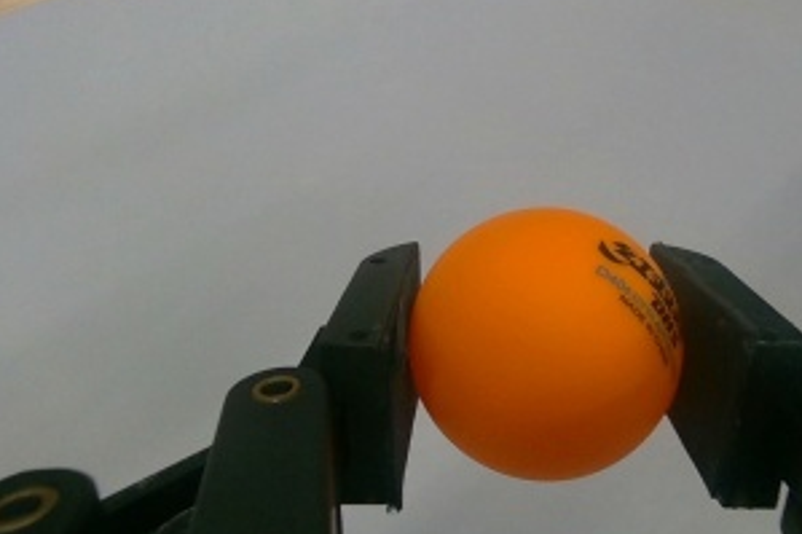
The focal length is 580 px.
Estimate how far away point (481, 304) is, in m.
0.083
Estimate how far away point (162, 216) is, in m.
0.216
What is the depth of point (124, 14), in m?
0.248
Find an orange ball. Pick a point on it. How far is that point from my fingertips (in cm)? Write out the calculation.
Where the fingertips would meet: at (527, 317), depth ≈ 11.2 cm
Orange ball: at (548, 347), depth ≈ 8.0 cm
Ahead = object depth - fingertip depth = 8.0 - 11.2 = -3.2 cm
Right of the fingertips ≈ 0.0 cm
Down from the fingertips ≈ 0.2 cm
Distance = √(ahead² + right² + down²) = √((-3.2)² + 0.0² + 0.2²) = 3.2 cm
